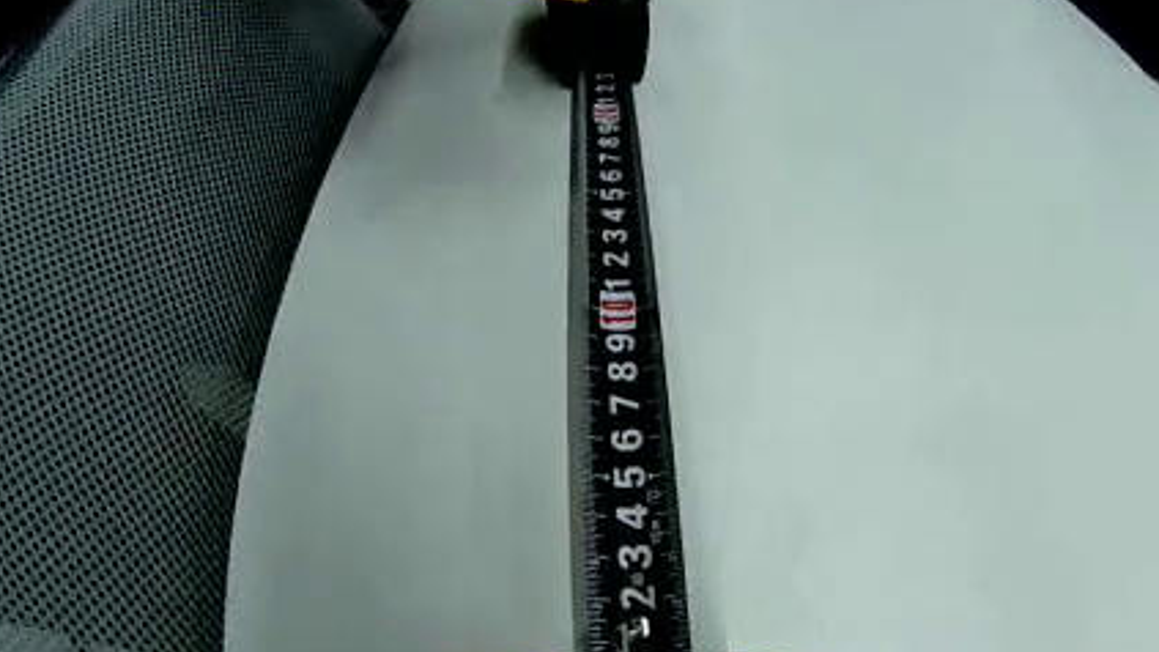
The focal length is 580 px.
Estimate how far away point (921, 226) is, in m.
0.196
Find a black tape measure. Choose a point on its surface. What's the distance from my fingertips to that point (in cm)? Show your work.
Where the fingertips would meet: at (661, 634), depth ≈ 12.5 cm
Black tape measure: at (628, 510), depth ≈ 13.9 cm
Forward = object depth − fingertip depth = 13.9 − 12.5 = 1.4 cm
Right of the fingertips ≈ -0.8 cm
Down from the fingertips ≈ -2.7 cm
Total distance = √(forward² + right² + down²) = √(1.4² + (-0.8)² + (-2.7)²) = 3.1 cm
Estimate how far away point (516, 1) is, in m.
0.288
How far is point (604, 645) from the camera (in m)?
0.123
